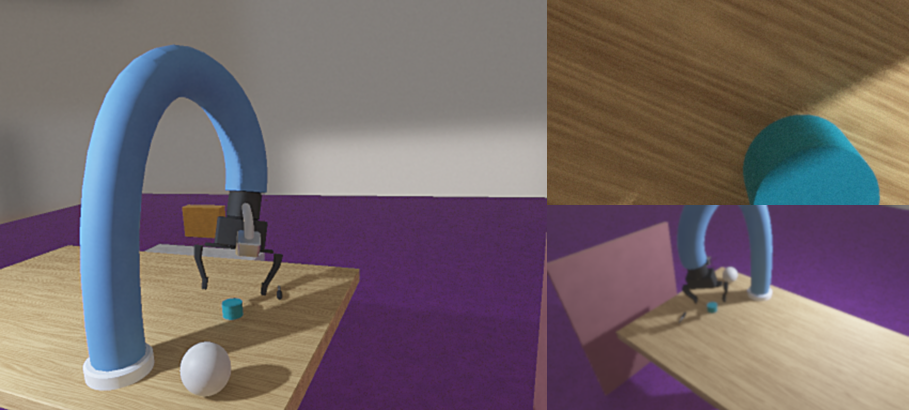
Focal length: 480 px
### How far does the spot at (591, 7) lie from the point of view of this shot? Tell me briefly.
The depth is 13.1 cm.

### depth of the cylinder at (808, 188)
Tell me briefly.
12.8 cm.

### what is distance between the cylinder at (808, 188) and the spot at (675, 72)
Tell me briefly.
roughly 5.0 cm

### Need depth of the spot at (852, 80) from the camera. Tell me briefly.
Roughly 14.5 cm.

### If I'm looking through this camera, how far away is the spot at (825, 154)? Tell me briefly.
The camera is 12.5 cm from the spot at (825, 154).

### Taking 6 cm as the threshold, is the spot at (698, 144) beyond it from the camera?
yes

